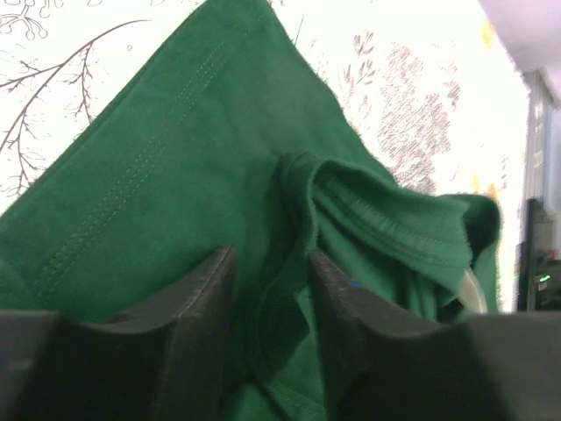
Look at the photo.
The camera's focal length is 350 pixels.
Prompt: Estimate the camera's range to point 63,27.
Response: 12.3 cm.

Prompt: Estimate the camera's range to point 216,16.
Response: 16.1 cm.

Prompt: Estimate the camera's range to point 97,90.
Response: 12.8 cm.

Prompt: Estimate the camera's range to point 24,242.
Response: 10.9 cm.

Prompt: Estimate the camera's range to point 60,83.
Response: 12.1 cm.

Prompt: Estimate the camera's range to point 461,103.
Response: 31.8 cm.

